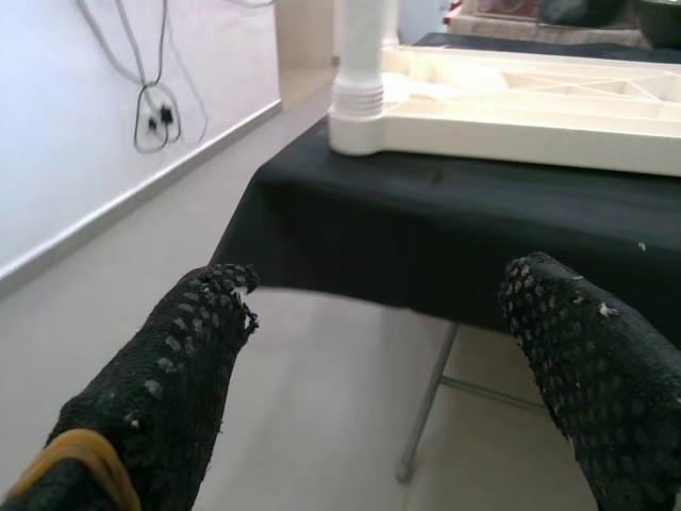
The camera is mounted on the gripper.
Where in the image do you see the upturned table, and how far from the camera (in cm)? [361, 118], 35.7 centimeters
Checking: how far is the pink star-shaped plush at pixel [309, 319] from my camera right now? No pink star-shaped plush in view.
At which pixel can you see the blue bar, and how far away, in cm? Not in view.
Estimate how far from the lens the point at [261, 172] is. Roughly 37.3 centimeters.
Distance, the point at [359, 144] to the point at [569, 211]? Roughly 17.6 centimeters.
